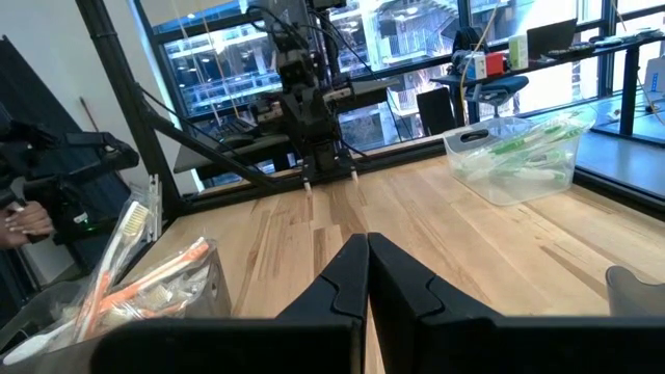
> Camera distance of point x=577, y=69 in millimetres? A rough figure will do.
3754 millimeters.
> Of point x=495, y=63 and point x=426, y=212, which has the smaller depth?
Point x=426, y=212.
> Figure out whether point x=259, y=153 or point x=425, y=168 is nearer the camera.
Point x=425, y=168.
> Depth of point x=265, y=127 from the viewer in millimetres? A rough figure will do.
613 millimeters.
